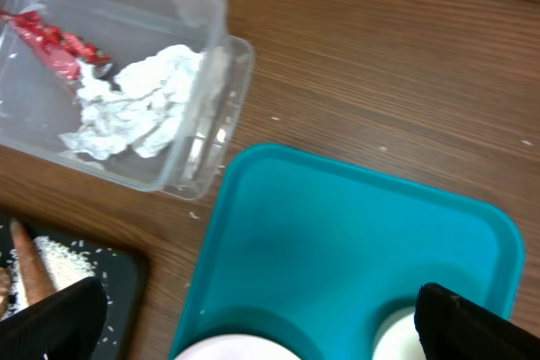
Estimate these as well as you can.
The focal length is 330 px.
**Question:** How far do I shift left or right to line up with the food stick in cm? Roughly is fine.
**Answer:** That's 25 centimetres left.

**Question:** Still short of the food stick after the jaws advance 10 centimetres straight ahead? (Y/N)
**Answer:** Y

